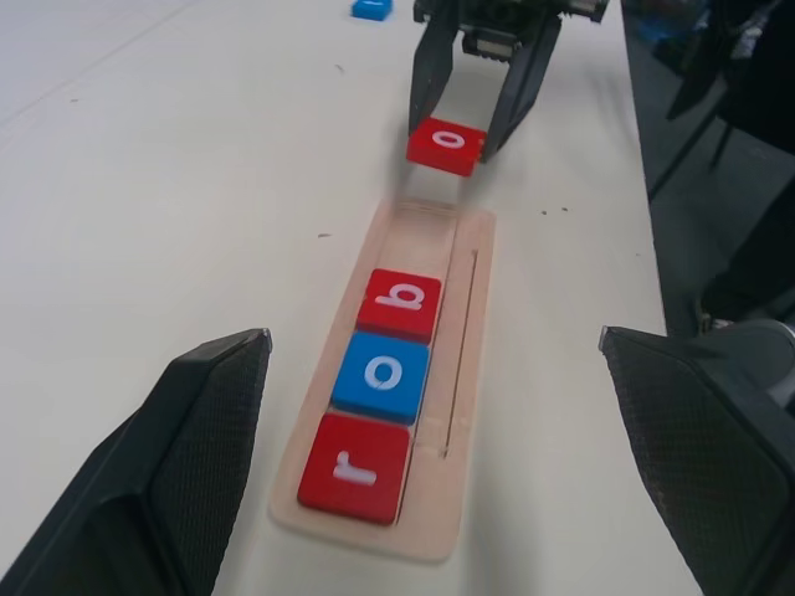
Input: In a largest-first ranking, would it be wrong to place the wooden tray located at (440, 241) ahead of the red block located at (401, 301)?
Options: yes | no
Output: no
Input: Which is more likely to get stuck when fed through a small hole, the wooden tray located at (440, 241) or the red block located at (401, 301)?
Options: the red block | the wooden tray
Output: the wooden tray
